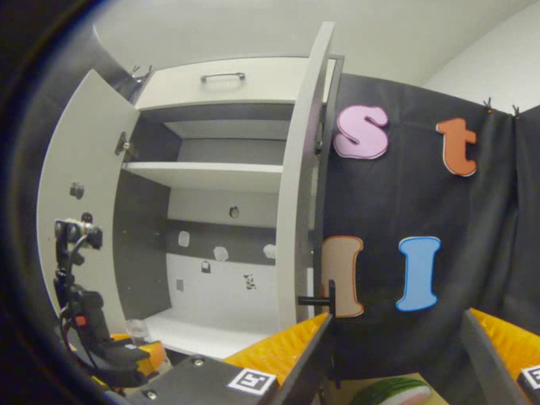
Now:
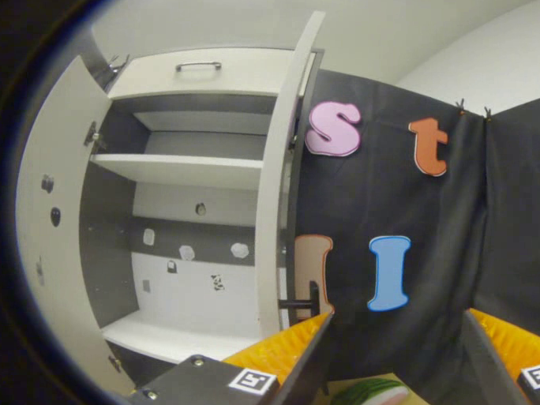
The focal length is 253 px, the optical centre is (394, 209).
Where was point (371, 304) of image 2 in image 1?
[400, 304]
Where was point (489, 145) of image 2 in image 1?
[519, 144]
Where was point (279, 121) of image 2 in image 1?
[298, 127]
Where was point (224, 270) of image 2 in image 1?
[256, 270]
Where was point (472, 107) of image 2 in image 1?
[500, 106]
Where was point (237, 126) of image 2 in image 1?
[266, 133]
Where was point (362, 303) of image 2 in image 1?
[391, 303]
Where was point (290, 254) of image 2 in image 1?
[318, 255]
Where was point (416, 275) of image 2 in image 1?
[445, 275]
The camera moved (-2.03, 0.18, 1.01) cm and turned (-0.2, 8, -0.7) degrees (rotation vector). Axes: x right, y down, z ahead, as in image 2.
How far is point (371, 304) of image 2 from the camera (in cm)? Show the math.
Same point in image 1: (400, 304)
Lens distortion: too large to triangulate
Depth: about 79.7 cm
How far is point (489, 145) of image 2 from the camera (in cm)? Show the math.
Same point in image 1: (519, 144)
Lens distortion: too large to triangulate
Depth: about 111.7 cm
